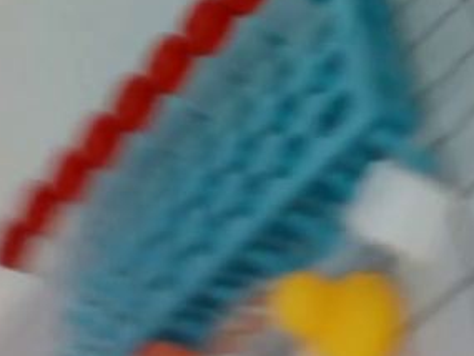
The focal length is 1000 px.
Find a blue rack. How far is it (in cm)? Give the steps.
Location: (217, 207)
Edge pixels: (162, 128), (321, 254)
Span in pixels = sqrt((321 - 162)**2 + (254 - 128)**2) = 203 px
True span ~ 9.1 cm
Distance = focal length * true span / span in pixels = 1000 * 9.1 / 203 = 44.8 cm
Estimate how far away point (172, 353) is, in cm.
42.3
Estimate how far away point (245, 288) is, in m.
0.424
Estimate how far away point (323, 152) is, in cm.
37.7
